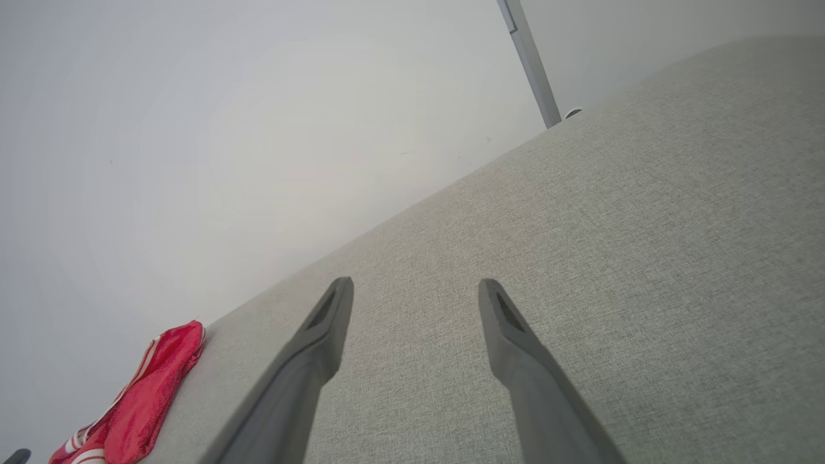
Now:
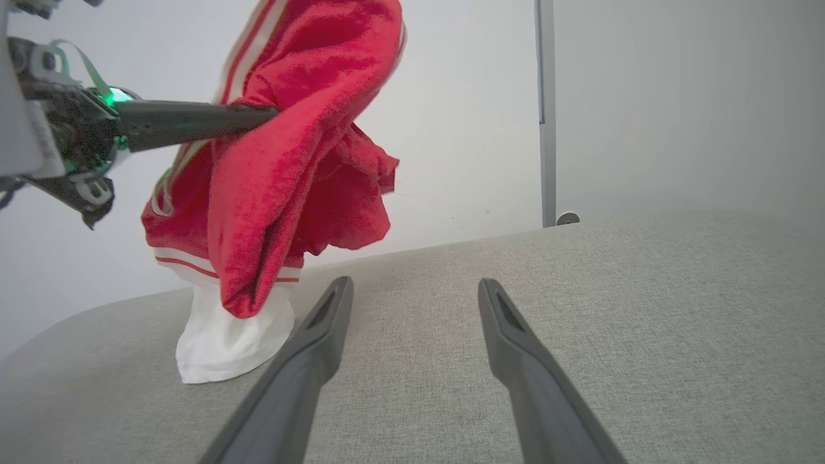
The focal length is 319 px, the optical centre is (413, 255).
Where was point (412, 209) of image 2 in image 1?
[419, 162]
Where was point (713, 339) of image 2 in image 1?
[696, 171]
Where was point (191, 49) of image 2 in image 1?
[182, 94]
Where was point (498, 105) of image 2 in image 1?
[463, 31]
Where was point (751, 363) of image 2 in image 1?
[732, 179]
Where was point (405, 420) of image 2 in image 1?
[442, 320]
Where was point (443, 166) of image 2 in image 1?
[432, 112]
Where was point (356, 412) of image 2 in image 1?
[406, 327]
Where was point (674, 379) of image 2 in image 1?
[659, 216]
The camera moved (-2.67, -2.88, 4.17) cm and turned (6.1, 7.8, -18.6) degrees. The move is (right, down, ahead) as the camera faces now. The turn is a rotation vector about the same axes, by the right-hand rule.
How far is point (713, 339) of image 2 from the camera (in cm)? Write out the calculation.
Same point in image 1: (696, 171)
Lens distortion: too large to triangulate
Estimated depth: about 20.5 cm
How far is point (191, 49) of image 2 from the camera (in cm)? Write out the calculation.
Same point in image 1: (182, 94)
Lens distortion: small
Without the rotation = (182, 94) rotated by (-6.1, -7.8, 18.6) degrees = (190, 47)
Parallax in y = 47 - 49 = -2 px, too small to triangulate
Estimated depth: about 51.3 cm
